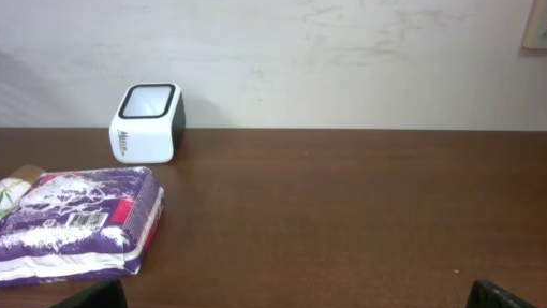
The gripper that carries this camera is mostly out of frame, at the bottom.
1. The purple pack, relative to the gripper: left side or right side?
Hmm, left.
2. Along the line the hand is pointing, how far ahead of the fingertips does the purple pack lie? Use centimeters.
Estimated 17.5 centimetres.
